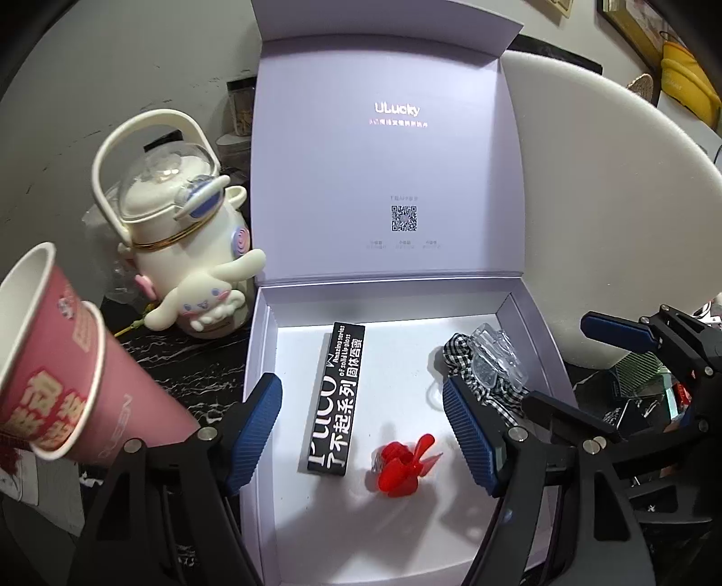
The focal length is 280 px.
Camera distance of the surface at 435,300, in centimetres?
23.1 centimetres
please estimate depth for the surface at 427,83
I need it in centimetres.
16.9 centimetres
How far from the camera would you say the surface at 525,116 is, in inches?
6.7 inches
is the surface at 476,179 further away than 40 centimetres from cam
no
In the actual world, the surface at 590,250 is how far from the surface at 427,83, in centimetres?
19.4 centimetres
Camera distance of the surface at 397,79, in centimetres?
16.7 centimetres
